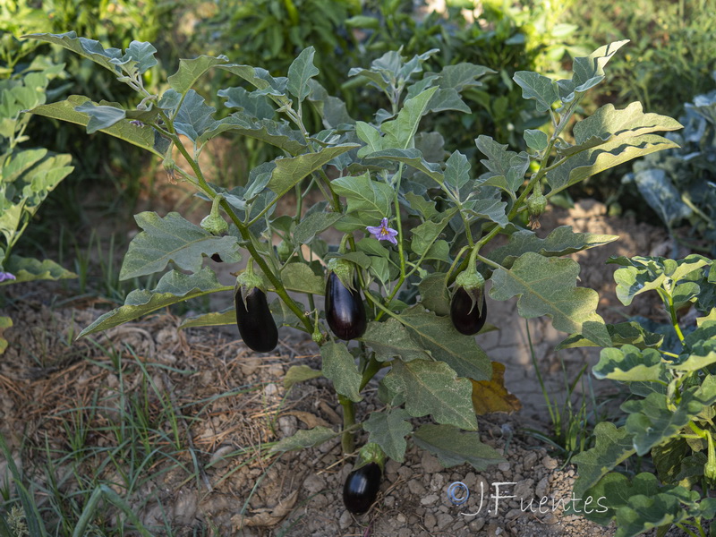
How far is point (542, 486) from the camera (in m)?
1.729
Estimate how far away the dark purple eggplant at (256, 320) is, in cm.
145.8
